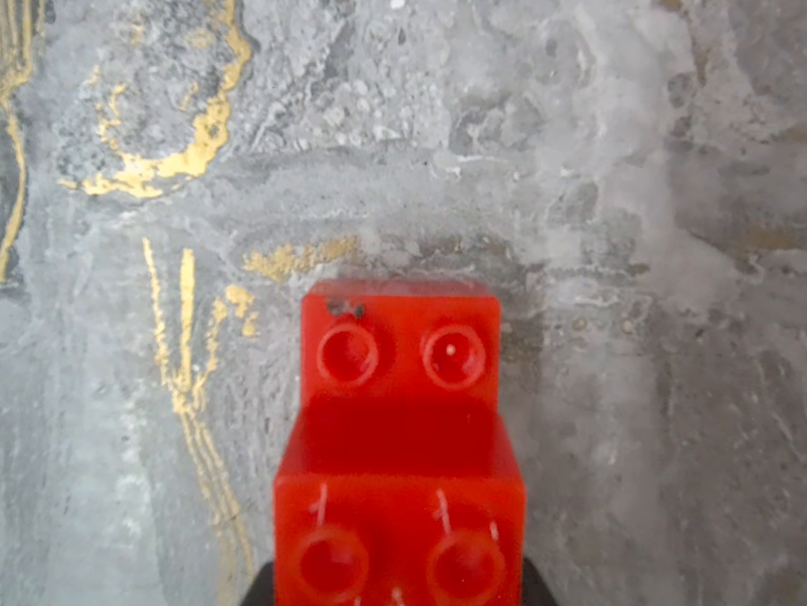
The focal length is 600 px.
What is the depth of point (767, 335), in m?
0.119
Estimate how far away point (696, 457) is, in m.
0.122
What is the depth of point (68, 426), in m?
0.122
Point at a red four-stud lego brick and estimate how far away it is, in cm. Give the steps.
Position in the image: (401, 486)
Endpoints: (275, 505), (524, 513)
Span in pixels = sqrt((524 - 275)**2 + (513 - 505)**2) = 249 px
True span ~ 3.2 cm
Depth = focal length * true span / span in pixels = 600 * 3.2 / 249 = 7.7 cm
